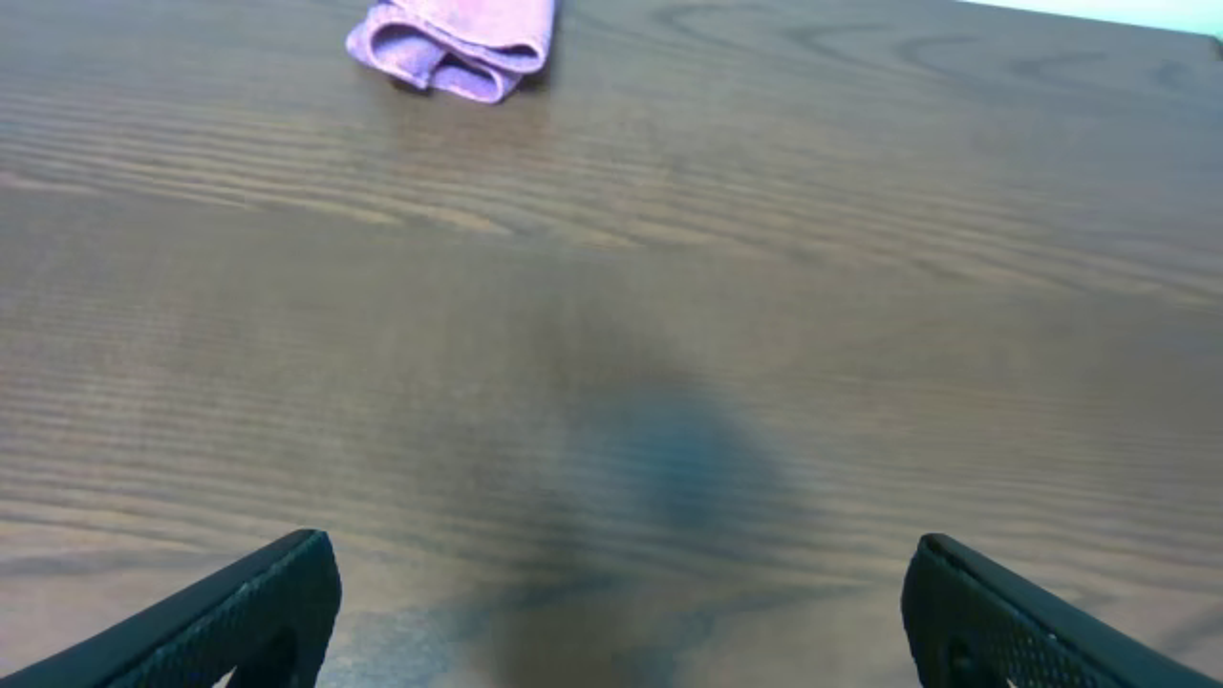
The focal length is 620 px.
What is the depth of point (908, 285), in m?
0.361
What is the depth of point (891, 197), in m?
0.401
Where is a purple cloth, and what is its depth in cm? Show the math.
Location: (461, 46)
Opposite edges: (348, 51), (547, 51)
Apparent size = 547 − 348 = 199 px
Real size ≈ 11.8 cm
Depth = focal length × real size / apparent size = 620 × 11.8 / 199 = 36.8 cm
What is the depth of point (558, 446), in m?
0.280
